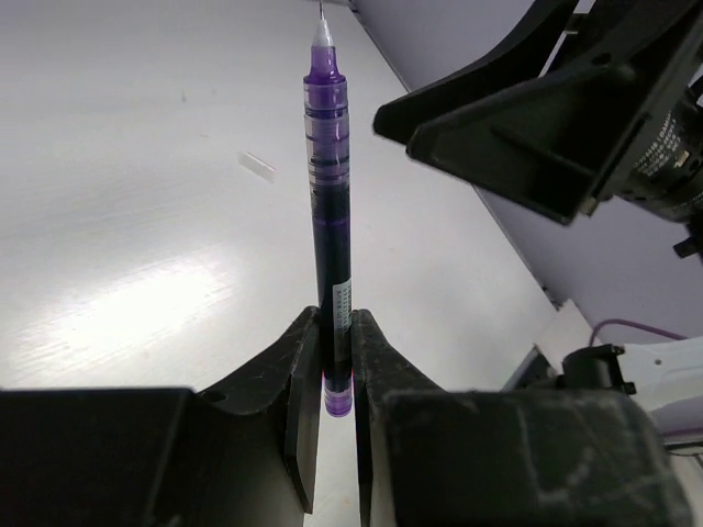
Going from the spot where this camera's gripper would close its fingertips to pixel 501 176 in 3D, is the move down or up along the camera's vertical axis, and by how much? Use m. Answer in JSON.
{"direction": "up", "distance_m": 0.056}

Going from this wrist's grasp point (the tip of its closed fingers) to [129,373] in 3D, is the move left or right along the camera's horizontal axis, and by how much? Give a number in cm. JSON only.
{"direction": "left", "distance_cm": 17.0}

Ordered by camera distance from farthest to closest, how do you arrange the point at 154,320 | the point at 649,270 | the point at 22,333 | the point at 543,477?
1. the point at 649,270
2. the point at 154,320
3. the point at 22,333
4. the point at 543,477

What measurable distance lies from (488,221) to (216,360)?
0.551 meters

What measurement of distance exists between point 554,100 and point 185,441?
18.4 centimetres

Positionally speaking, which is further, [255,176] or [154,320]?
[255,176]

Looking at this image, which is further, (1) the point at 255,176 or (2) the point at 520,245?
(2) the point at 520,245

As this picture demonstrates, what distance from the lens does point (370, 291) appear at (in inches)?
20.56

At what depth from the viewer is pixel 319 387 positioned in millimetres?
130

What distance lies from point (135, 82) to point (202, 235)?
189mm

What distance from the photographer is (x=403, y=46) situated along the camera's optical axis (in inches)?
33.16

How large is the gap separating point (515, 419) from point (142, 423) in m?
0.029

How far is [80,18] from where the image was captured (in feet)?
1.475

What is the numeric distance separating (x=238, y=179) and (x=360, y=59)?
409mm

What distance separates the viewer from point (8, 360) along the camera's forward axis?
0.963 ft

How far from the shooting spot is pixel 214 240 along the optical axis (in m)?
0.428

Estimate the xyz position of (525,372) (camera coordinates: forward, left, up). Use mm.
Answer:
(626, -250, -151)

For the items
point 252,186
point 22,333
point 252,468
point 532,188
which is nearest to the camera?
point 252,468

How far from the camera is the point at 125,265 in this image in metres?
0.367

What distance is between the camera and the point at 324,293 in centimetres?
11.7

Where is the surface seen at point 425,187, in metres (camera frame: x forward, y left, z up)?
(0.694, -0.114, 0.133)

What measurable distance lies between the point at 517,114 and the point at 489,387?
1.535 feet

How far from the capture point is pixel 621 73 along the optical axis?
165mm

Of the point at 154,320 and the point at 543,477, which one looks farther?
the point at 154,320

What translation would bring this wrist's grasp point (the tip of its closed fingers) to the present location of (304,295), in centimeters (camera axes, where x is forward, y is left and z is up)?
(31.4, 4.8, -1.2)

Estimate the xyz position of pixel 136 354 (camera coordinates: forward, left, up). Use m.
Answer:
(0.342, 0.175, -0.068)

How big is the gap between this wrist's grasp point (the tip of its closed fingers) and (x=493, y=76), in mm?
148
